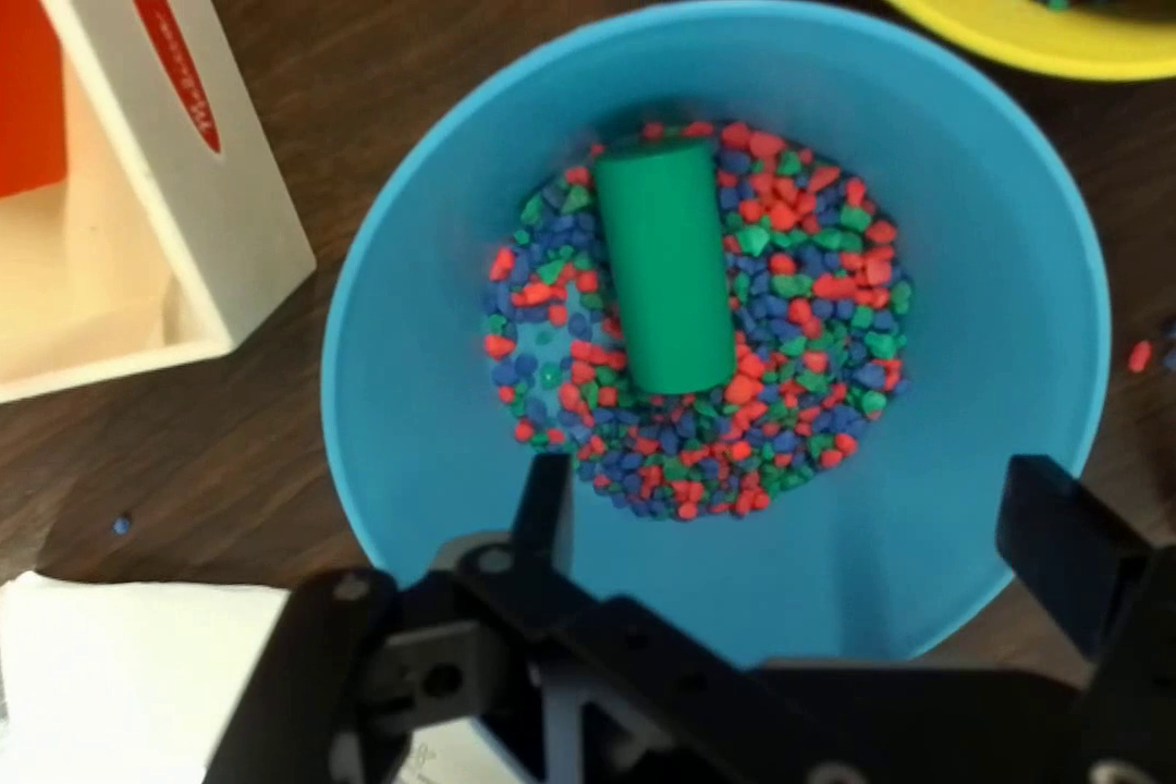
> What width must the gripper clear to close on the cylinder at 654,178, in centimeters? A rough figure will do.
Approx. 3 centimeters.
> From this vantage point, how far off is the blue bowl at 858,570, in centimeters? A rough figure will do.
Approx. 23 centimeters.
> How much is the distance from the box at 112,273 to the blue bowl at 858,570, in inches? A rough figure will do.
Approx. 9 inches.
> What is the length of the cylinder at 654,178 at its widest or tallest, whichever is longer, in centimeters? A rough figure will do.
Approx. 6 centimeters.
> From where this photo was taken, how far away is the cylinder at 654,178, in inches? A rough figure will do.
Approx. 7 inches.
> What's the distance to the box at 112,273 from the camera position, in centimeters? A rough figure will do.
Approx. 22 centimeters.
